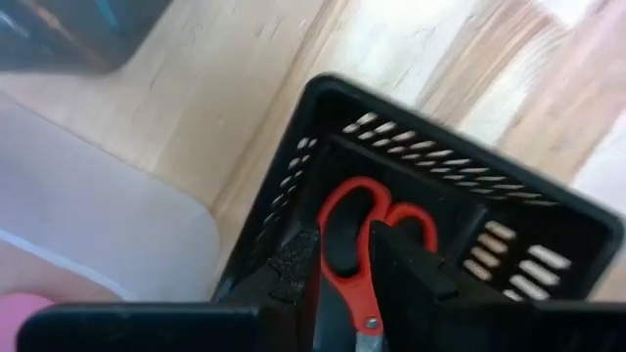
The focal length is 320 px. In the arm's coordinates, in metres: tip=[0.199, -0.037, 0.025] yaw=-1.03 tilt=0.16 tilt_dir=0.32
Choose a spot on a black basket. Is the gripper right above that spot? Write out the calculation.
Black basket: at (529, 238)
Going straight down, the gripper lands at: (335, 205)
Offset right in the picture ≈ 0.074 m
Offset up in the picture ≈ -0.007 m
Picture right, in the arm's axes = (cos(yaw), sin(yaw)) = (cos(-1.03), sin(-1.03)) = (0.515, -0.857)
Picture up, in the arm's axes = (-sin(yaw), cos(yaw)) = (0.857, 0.515)
Move = offset right * picture right + offset up * picture up = 0.074 * (0.515, -0.857) + (-0.007) * (0.857, 0.515) = (0.032, -0.067) m
New position = tip + move = (0.199, -0.037) + (0.032, -0.067) = (0.231, -0.104) m
Length of the move = sqrt(0.032^2 + (-0.067)^2) = 0.074 m
Lined up (within 0.02 m)? 0.074 >= 0.02, so no
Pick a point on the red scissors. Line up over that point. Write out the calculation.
Red scissors: at (359, 199)
Going straight down, the gripper lands at: (335, 205)
Offset right in the picture ≈ 0.011 m
Offset up in the picture ≈ 0.003 m
Picture right, in the arm's axes = (cos(yaw), sin(yaw)) = (cos(-1.03), sin(-1.03)) = (0.515, -0.857)
Picture up, in the arm's axes = (-sin(yaw), cos(yaw)) = (0.857, 0.515)
Move = offset right * picture right + offset up * picture up = 0.011 * (0.515, -0.857) + 0.003 * (0.857, 0.515) = (0.008, -0.008) m
New position = tip + move = (0.199, -0.037) + (0.008, -0.008) = (0.207, -0.045) m
Length of the move = sqrt(0.008^2 + (-0.008)^2) = 0.011 m
Lined up already (within 0.02 m)? 0.011 < 0.02, so yes
